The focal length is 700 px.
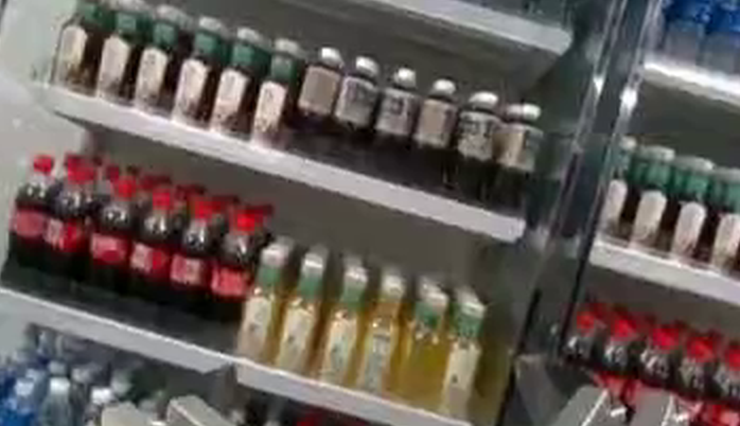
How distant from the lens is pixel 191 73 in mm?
1219

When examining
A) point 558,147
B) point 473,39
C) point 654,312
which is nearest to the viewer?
point 558,147

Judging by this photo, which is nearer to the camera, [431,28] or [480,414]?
[480,414]

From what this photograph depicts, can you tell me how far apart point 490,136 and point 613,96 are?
0.221 meters

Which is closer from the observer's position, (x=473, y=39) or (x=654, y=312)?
(x=473, y=39)

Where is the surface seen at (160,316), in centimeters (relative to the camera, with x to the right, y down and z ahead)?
(-36.8, 18.2, 122.2)

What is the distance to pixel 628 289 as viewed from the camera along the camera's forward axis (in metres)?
1.467

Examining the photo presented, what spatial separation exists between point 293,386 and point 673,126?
837 millimetres

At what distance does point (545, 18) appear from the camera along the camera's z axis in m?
1.258

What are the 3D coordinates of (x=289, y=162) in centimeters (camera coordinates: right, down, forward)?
(-13.7, -8.5, 119.3)

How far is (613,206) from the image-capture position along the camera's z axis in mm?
1239

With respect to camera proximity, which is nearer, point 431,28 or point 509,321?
point 509,321

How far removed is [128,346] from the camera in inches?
45.95

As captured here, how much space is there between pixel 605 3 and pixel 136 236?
34.24 inches

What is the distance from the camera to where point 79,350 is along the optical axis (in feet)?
4.581

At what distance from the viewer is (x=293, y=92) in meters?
1.244

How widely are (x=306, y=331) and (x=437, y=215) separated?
0.302m

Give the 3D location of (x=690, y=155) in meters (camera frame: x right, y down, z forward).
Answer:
(0.563, -0.100, 1.239)

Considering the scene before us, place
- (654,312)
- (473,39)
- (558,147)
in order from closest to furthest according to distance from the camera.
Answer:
(558,147), (473,39), (654,312)

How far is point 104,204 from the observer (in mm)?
1234

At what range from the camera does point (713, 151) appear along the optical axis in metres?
1.385

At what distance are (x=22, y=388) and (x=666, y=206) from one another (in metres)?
1.177

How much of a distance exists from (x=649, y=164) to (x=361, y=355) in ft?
1.978
